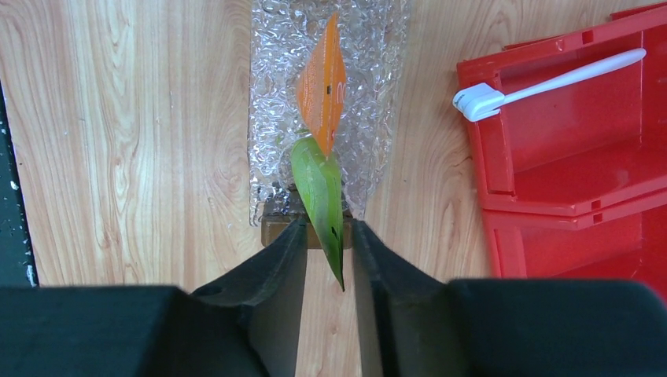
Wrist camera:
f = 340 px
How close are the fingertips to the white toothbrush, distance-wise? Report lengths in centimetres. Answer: About 14.8 centimeters.
